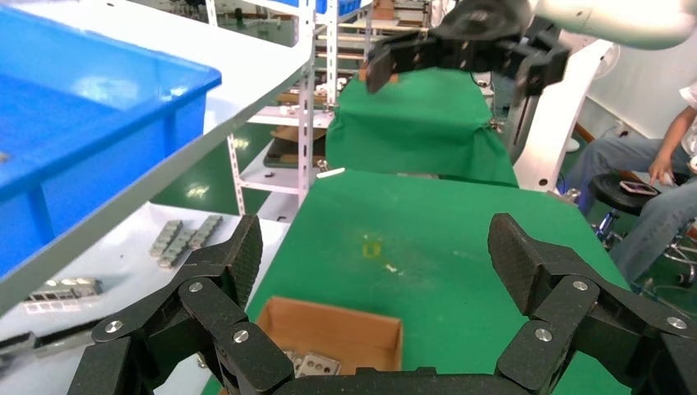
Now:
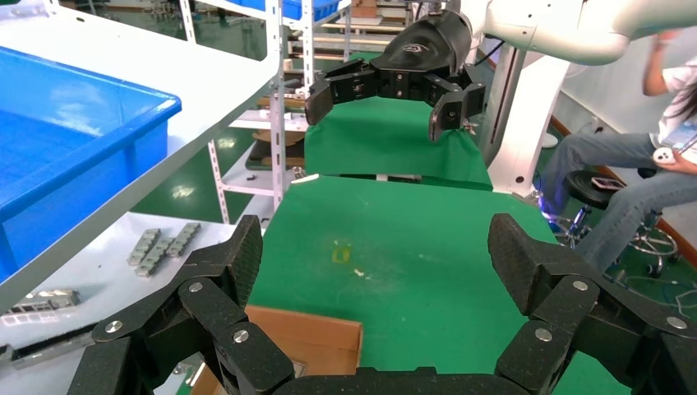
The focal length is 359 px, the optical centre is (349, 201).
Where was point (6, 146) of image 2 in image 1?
[38, 118]
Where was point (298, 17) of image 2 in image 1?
[323, 11]
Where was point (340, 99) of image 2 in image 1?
[398, 69]
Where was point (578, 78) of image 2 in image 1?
[603, 80]
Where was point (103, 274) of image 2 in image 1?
[126, 264]
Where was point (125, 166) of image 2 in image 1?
[163, 138]
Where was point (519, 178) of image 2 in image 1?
[543, 181]
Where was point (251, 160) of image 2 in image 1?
[269, 158]
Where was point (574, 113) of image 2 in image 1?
[597, 117]
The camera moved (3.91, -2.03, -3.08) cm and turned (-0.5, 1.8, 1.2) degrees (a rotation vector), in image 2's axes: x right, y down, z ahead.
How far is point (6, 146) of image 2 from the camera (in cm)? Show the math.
Match in image 1: (38, 118)
Lens distortion: small
With the camera's turn undone = (38, 118) rotated by (0.5, -1.8, -1.2) degrees = (15, 119)
Shift in y = 119 - 146 = -27 px
Pixels from centre = 119 - 201 = -82 px
Depth = (focal length · move down - pixels from centre · move ahead) / shift = (359 · (-2.03) - (-82) · (-3.08)) / (-27) = (-728.77 - 252.56) / (-27) = -981.33 / (-27) = 36.3 cm
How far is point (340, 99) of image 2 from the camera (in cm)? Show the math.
Match in image 1: (398, 69)
Lens distortion: small
With the camera's turn undone = (398, 69) rotated by (0.5, -1.8, -1.2) degrees = (384, 65)
Shift in x = 384 - 340 = 44 px
Pixels from centre = 384 - 349 = 35 px
Depth = (focal length · move right - pixels from centre · move ahead) / shift = (359 · 3.91 - 35 · (-3.08)) / 44 = (1403.69 - (-107.8)) / 44 = 1511.49 / 44 = 34.4 cm
